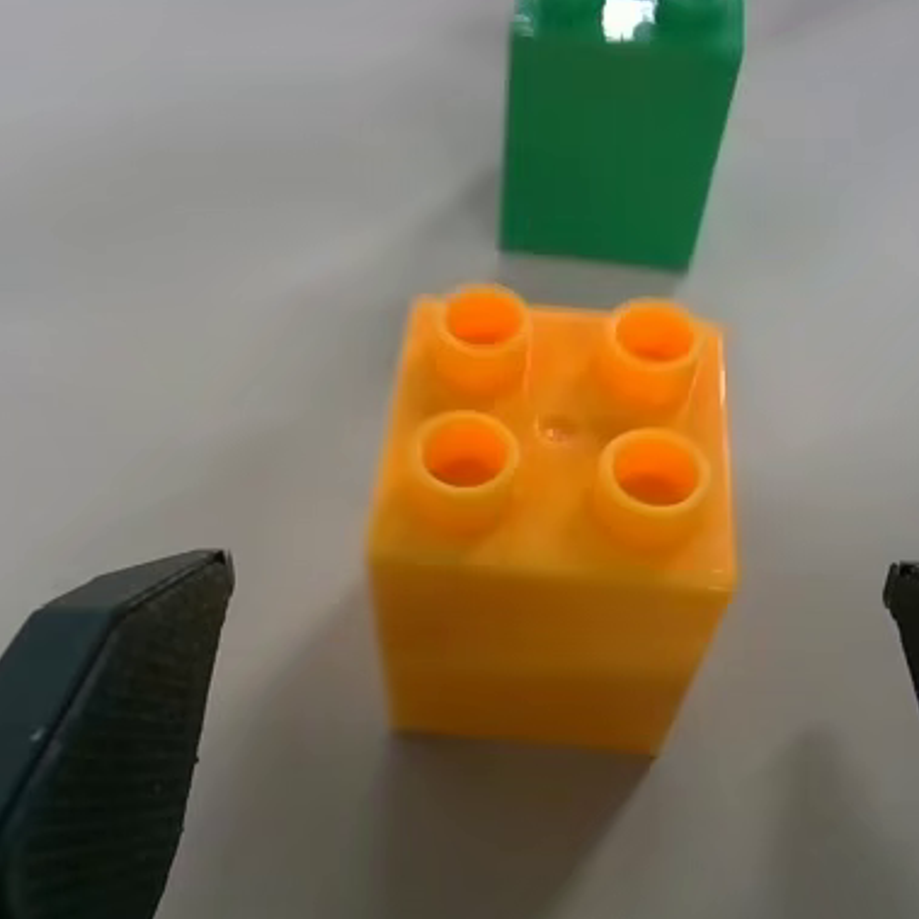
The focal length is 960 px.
physical length of the yellow-orange cube at (551,549): 4.9 centimeters.
the yellow-orange cube at (551,549) grip opening: 3.4 centimeters.
the green cube at (626,30)–the yellow-orange cube at (551,549) distance: 8.5 centimeters.
